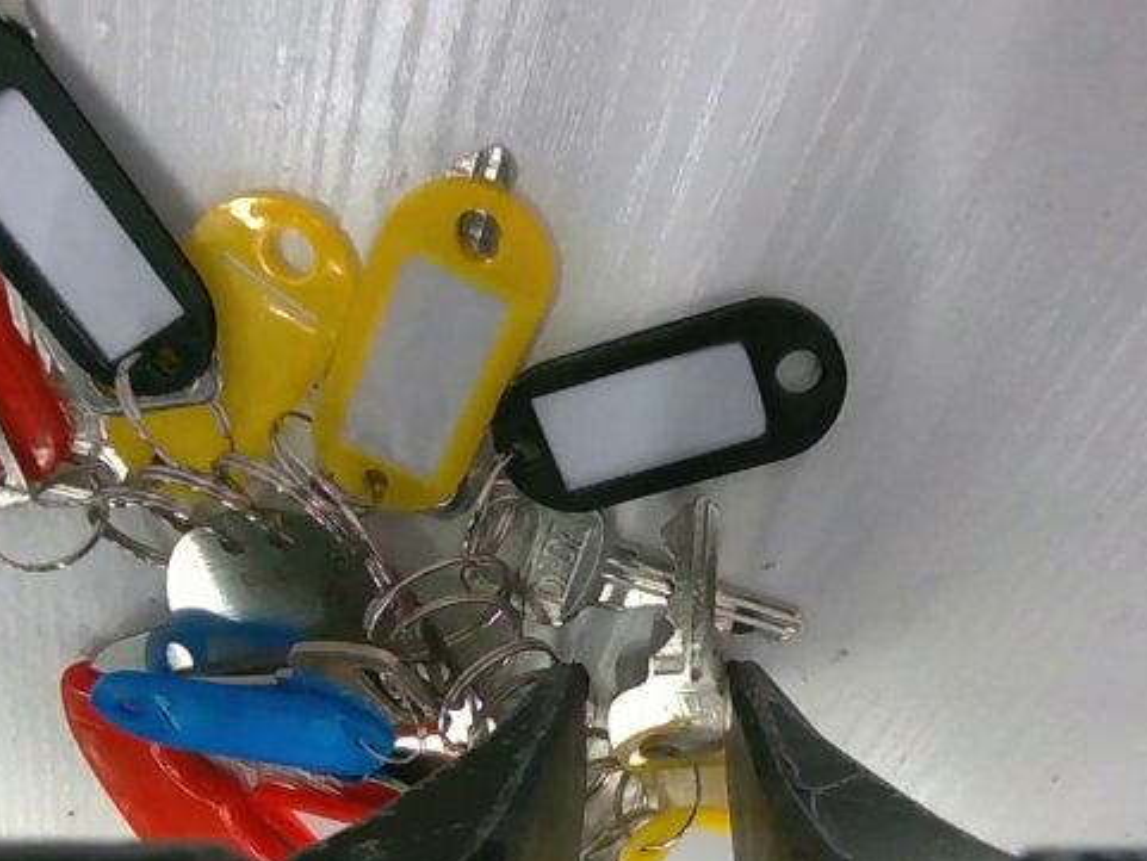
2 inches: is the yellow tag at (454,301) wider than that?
no
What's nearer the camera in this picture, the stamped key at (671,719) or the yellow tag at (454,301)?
yellow tag
